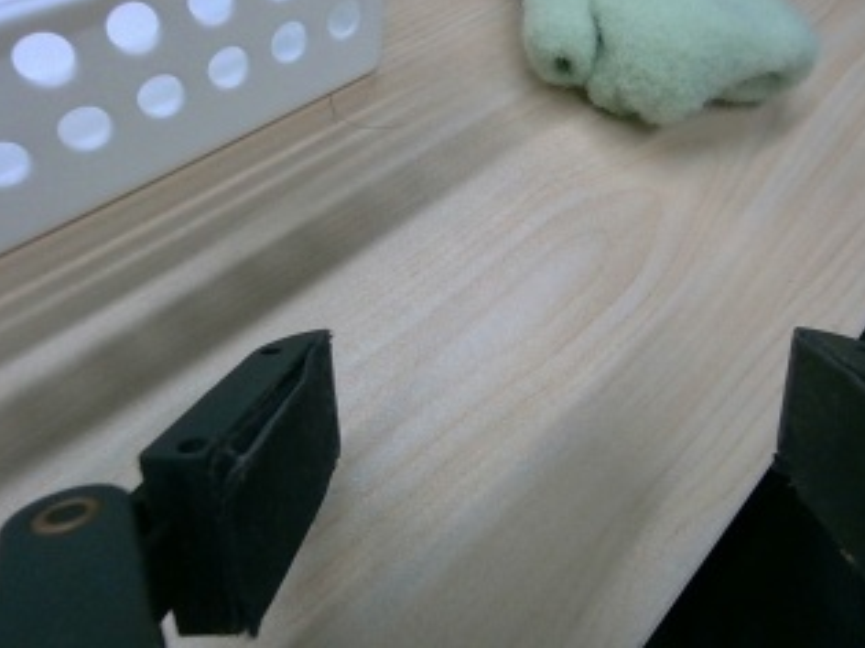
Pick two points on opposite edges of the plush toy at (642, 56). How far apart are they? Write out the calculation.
Physical size ≈ 7.9 cm
Edge pixels: (528, 56), (814, 56)
Size in pixels = 814 − 528 = 286 px
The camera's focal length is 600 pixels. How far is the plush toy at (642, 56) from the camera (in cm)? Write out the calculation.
Distance from the camera = focal length × physical size / size in pixels = 600 × 7.9 / 286 = 16.6 cm
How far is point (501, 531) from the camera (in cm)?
10.9
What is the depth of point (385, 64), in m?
0.16
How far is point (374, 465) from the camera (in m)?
0.11
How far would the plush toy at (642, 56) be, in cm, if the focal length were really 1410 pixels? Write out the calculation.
Distance from the camera = focal length × physical size / size in pixels = 1410 × 7.9 / 286 = 38.9 cm
